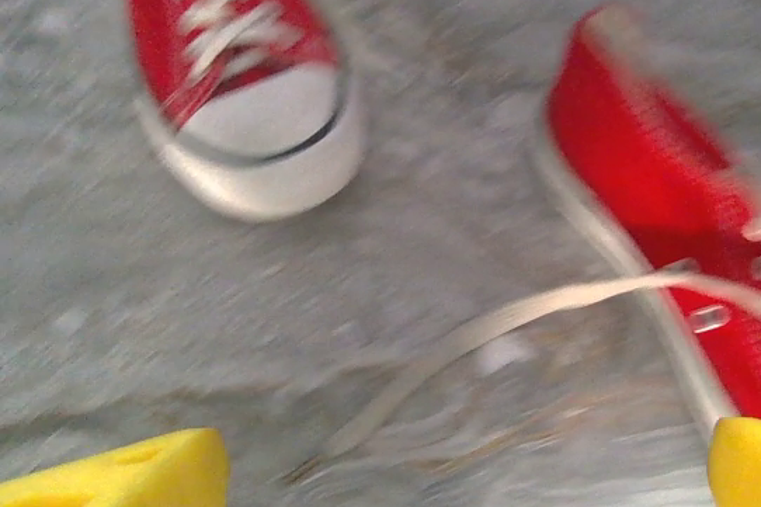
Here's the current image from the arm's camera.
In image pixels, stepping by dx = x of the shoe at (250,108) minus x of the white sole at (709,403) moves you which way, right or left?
Left.
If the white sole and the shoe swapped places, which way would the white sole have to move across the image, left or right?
Left.
